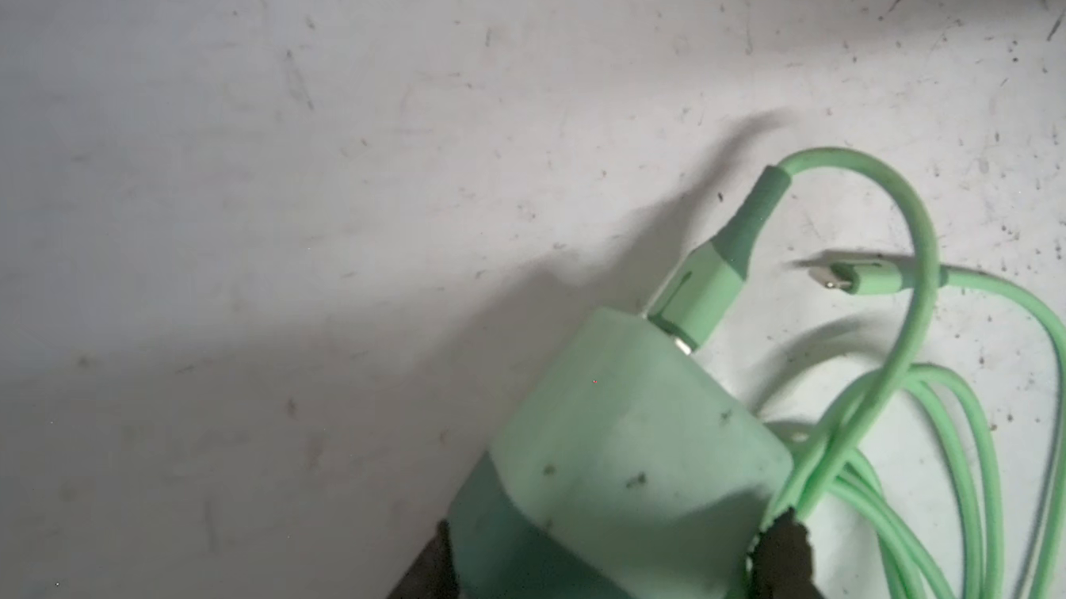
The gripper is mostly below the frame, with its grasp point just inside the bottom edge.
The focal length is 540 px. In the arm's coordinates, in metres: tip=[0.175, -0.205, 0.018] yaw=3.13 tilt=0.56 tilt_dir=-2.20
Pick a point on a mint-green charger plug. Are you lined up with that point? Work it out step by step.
Mint-green charger plug: pixel (633, 450)
Going straight down, the gripper lands at: (595, 565)
Offset right in the image ≈ 0.000 m
Offset up in the image ≈ 0.025 m
Image right, in the arm's axes = (cos(yaw), sin(yaw)) = (cos(3.13), sin(3.13)) = (-1.000, 0.012)
Image up, in the arm's axes = (-sin(yaw), cos(yaw)) = (-0.012, -1.000)
Move = offset right · image right + offset up · image up = 0.000 · (-1.000, 0.012) + 0.025 · (-0.012, -1.000) = (0.000, -0.025) m
Target = tip + move = (0.175, -0.205) + (0.000, -0.025) = (0.175, -0.230) m
Distance to move = √(0.000² + (-0.025)²) = 0.025 m
Lined up (within 0.02 m)? 0.025 ≥ 0.02, so no
